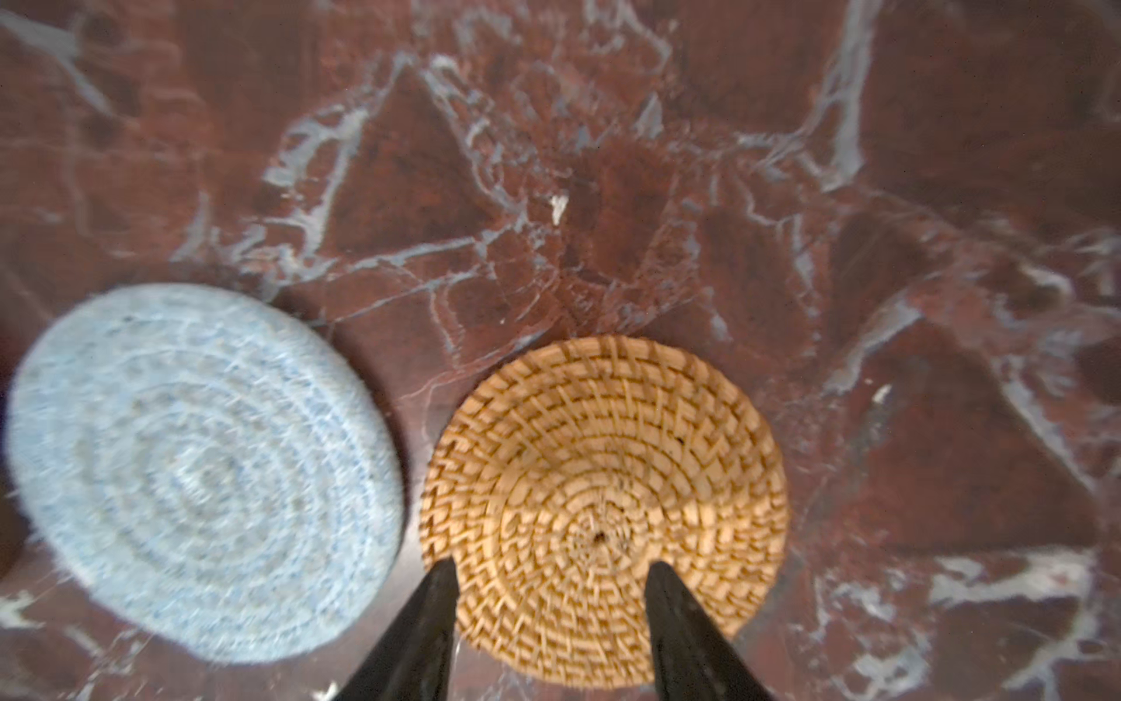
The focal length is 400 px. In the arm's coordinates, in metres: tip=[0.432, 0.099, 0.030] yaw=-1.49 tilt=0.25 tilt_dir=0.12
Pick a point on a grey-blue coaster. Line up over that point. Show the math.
Grey-blue coaster: at (204, 456)
Going straight down, the gripper lands at: (541, 524)
Offset right in the image: about -0.091 m
Offset up in the image: about 0.021 m
Image right, in the arm's axes = (cos(yaw), sin(yaw)) = (cos(-1.49), sin(-1.49)) = (0.081, -0.997)
Image up, in the arm's axes = (-sin(yaw), cos(yaw)) = (0.997, 0.081)
Move = offset right * image right + offset up * image up = -0.091 * (0.081, -0.997) + 0.021 * (0.997, 0.081) = (0.014, 0.092) m
Goal = tip + move = (0.432, 0.099) + (0.014, 0.092) = (0.446, 0.191) m
Distance to move = sqrt(0.014^2 + 0.092^2) = 0.093 m
Lined up to begin with (within 0.02 m)? 0.093 >= 0.02, so no
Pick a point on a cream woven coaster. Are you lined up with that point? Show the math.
Cream woven coaster: at (609, 458)
Going straight down, the gripper lands at: (541, 524)
Offset right in the image: about 0.020 m
Offset up in the image: about 0.019 m
Image right, in the arm's axes = (cos(yaw), sin(yaw)) = (cos(-1.49), sin(-1.49)) = (0.081, -0.997)
Image up, in the arm's axes = (-sin(yaw), cos(yaw)) = (0.997, 0.081)
Move = offset right * image right + offset up * image up = 0.020 * (0.081, -0.997) + 0.019 * (0.997, 0.081) = (0.021, -0.018) m
Goal = tip + move = (0.432, 0.099) + (0.021, -0.018) = (0.453, 0.081) m
Distance to move = sqrt(0.021^2 + (-0.018)^2) = 0.028 m
Lined up (within 0.02 m)? 0.028 >= 0.02, so no
